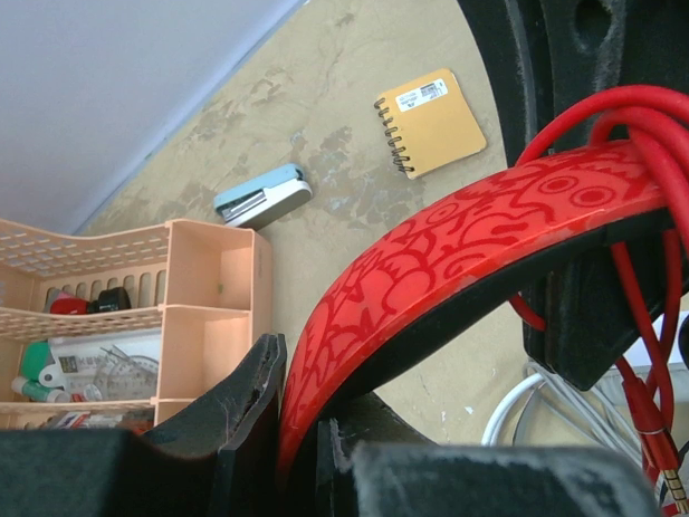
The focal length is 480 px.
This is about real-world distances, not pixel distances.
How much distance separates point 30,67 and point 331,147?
31.3cm

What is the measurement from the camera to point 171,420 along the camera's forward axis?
81mm

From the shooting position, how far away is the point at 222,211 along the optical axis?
1.689ft

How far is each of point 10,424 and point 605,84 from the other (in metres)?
0.64

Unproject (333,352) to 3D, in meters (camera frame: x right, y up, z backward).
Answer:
(-0.002, -0.016, -0.079)

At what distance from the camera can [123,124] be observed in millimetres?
576

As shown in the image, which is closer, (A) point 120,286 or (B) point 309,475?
(B) point 309,475

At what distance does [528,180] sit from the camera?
7.7cm

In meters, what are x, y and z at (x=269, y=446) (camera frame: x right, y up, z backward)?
(-0.015, -0.037, -0.093)

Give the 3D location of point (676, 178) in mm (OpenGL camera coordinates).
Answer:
(45, 11, -66)

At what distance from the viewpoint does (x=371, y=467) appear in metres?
0.04

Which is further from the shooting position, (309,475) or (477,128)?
(477,128)

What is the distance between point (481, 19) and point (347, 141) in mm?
404

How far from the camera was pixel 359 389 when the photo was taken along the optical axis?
0.09m

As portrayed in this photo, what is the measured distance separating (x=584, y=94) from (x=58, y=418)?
21.97 inches

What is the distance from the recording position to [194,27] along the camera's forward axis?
1.826ft

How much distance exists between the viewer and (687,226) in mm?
65

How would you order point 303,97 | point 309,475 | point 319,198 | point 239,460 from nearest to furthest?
point 239,460 < point 309,475 < point 319,198 < point 303,97

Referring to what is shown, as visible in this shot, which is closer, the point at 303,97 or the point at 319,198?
the point at 319,198

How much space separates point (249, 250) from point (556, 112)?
430 millimetres

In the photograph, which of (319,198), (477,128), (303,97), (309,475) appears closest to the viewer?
(309,475)

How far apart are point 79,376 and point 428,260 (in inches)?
20.86

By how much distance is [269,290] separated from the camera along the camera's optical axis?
0.48 metres
